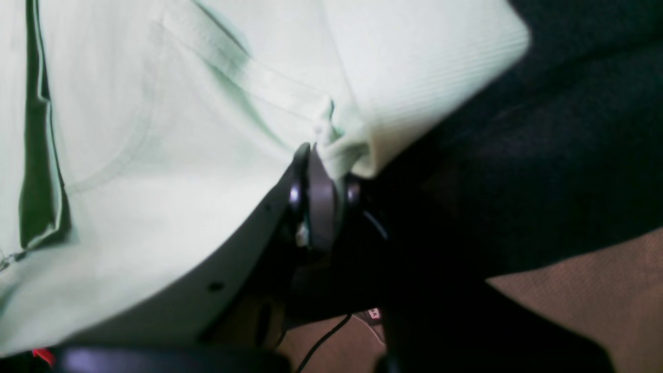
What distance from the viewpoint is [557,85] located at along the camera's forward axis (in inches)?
3.49

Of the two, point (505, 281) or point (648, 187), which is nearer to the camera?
point (648, 187)

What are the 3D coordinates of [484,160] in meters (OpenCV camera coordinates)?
(0.053, -0.009, 0.099)

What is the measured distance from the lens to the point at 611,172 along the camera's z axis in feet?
0.291

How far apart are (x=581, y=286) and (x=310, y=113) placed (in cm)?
100.7

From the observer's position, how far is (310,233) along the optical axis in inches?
3.75

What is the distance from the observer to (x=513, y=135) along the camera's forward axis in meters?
0.095

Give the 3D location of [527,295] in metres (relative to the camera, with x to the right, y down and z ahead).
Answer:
(0.569, 0.317, 0.822)

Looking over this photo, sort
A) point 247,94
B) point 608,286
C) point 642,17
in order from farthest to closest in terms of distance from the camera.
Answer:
point 608,286 → point 247,94 → point 642,17

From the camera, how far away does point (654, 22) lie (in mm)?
78

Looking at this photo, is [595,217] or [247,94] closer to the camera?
[595,217]

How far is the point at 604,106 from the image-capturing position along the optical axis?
86 mm

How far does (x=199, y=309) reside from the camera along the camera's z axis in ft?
0.166

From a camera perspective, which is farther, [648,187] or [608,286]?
[608,286]

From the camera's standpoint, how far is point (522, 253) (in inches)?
4.02

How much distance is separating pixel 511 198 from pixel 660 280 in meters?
1.030

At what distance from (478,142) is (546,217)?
3.4cm

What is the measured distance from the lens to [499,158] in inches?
3.82

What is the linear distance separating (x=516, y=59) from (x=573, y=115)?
0.025 metres

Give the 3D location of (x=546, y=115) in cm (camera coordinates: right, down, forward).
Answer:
(6.9, -2.3, 9.1)

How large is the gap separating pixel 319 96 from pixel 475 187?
0.068 m

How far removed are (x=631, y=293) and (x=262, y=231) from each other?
1.092m

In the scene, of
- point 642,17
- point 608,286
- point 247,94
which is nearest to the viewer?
point 642,17
